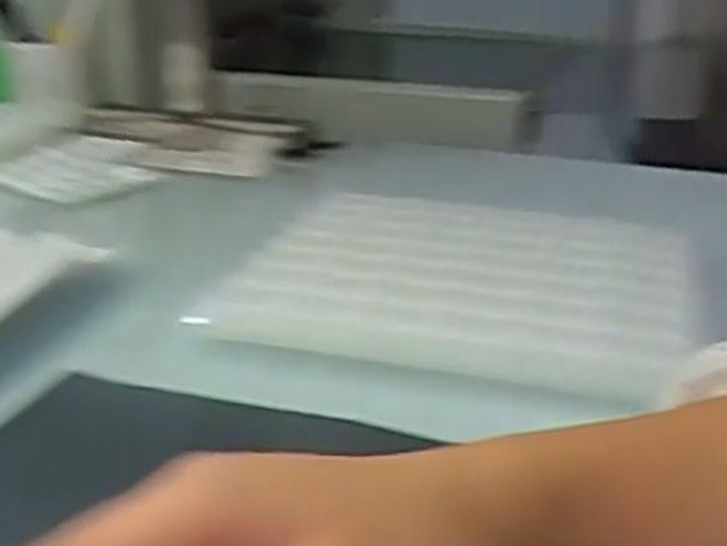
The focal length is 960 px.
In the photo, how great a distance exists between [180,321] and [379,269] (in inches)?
4.82

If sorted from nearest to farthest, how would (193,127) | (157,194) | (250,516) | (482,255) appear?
(250,516) < (482,255) < (157,194) < (193,127)

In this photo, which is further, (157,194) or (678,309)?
(157,194)

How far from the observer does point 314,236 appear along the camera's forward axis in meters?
0.63

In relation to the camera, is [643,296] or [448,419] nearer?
[448,419]

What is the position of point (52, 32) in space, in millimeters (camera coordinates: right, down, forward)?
(-356, -276, 1114)

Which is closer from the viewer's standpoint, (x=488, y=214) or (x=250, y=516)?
(x=250, y=516)

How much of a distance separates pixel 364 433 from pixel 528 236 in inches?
9.34

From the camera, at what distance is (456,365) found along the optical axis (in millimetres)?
494

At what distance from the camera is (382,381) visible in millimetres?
493

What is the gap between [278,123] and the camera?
1.01 meters

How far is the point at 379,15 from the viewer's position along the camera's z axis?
76.75 inches

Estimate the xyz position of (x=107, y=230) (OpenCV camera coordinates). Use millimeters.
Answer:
(-209, -35, 790)

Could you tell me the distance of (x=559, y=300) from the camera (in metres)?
0.54

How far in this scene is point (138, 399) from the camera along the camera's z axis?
48.8 cm

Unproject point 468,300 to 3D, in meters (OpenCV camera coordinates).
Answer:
(0.058, 0.015, 0.532)

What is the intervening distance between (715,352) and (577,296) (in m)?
0.17

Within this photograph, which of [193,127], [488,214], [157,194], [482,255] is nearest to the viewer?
[482,255]

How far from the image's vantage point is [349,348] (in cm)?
51.2

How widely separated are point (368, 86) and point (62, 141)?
38.0 cm

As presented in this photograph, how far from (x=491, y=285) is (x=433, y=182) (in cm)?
49.4

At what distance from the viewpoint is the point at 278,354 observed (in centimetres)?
51.6

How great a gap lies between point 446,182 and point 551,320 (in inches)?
21.16
